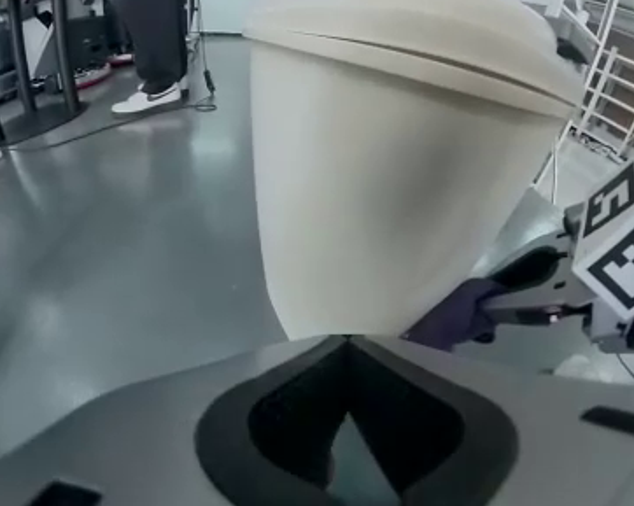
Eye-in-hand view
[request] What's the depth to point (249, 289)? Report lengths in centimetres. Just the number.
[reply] 46.5
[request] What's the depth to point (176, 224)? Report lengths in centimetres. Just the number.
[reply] 55.4
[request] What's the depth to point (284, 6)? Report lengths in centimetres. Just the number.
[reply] 9.8
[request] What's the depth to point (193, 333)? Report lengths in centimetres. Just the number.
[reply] 40.2
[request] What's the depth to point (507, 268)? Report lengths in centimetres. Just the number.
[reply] 23.9
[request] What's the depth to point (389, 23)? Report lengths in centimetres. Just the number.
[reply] 6.9
